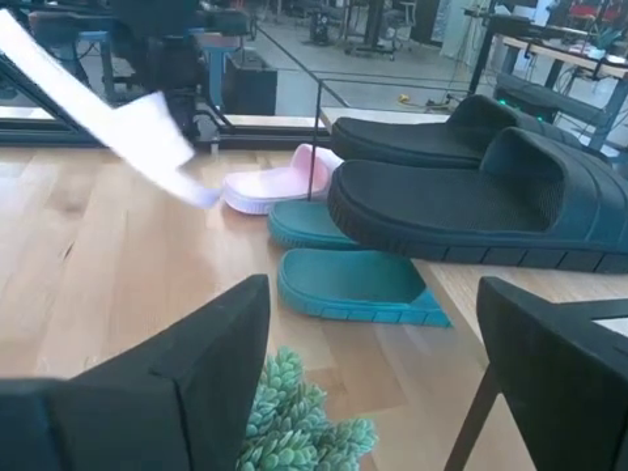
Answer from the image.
Of the surface at (x=162, y=251) and the surface at (x=380, y=42), the camera is closer to the surface at (x=162, y=251).
The surface at (x=356, y=288) and the surface at (x=368, y=43) are 512.7 cm apart.
The distance between the lens and the surface at (x=356, y=288) is 42.9 cm.
Depth comparison of the surface at (x=134, y=170) and the surface at (x=520, y=98): the farther is the surface at (x=520, y=98).
The distance between the lens and the surface at (x=368, y=43) is 496.7 cm.
Along the camera's viewing axis, the surface at (x=327, y=381) is 36.4 cm out.
The surface at (x=134, y=170) and the surface at (x=520, y=98) sit about 367.3 cm from each other.
Between the surface at (x=380, y=42) and the surface at (x=162, y=251), the distance is 508.8 cm.
